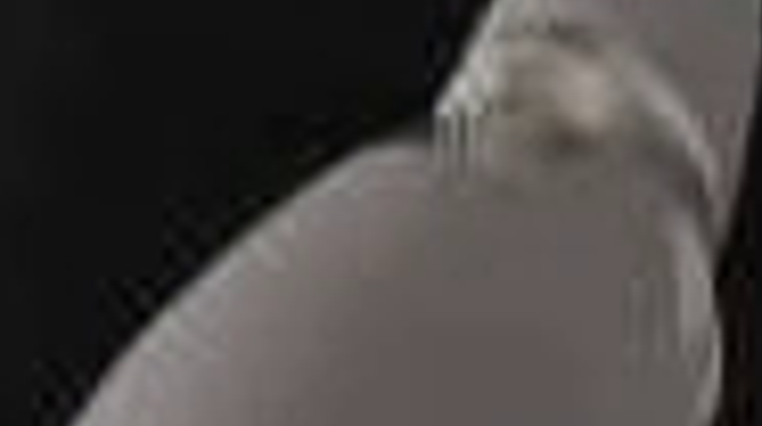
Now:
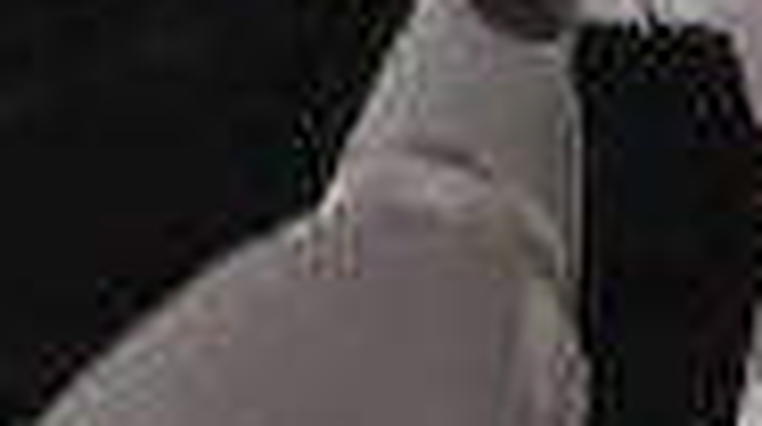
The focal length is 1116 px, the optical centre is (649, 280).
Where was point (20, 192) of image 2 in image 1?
out of view
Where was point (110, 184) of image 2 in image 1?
out of view
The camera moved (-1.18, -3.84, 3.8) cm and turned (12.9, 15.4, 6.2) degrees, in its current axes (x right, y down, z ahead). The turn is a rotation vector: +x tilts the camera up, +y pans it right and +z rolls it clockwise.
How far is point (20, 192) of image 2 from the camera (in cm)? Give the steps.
Match in image 1: out of view, so can't triangulate
Depth ≈ 101.1 cm
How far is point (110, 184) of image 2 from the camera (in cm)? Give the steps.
Match in image 1: out of view, so can't triangulate
Depth ≈ 99.8 cm
